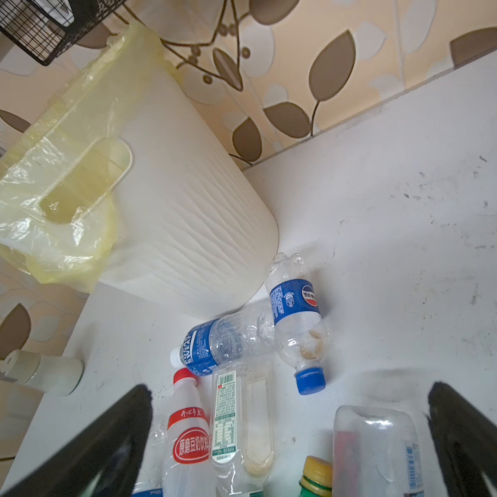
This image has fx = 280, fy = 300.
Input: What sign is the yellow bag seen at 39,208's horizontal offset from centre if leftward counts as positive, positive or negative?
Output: Positive
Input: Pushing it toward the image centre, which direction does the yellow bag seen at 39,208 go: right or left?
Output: Right
